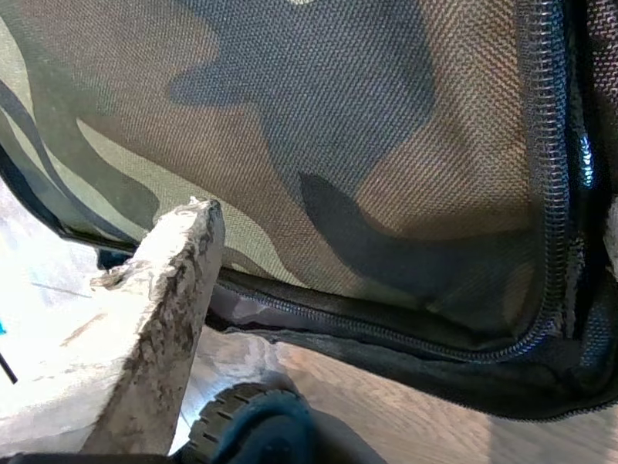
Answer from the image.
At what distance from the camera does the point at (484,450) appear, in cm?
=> 39.5 centimetres
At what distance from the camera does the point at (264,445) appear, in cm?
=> 51.7 centimetres
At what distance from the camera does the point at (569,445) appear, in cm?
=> 32.8 centimetres
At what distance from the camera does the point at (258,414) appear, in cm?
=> 52.9 centimetres
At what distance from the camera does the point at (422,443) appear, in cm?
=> 45.3 centimetres
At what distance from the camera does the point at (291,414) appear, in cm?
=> 55.3 centimetres
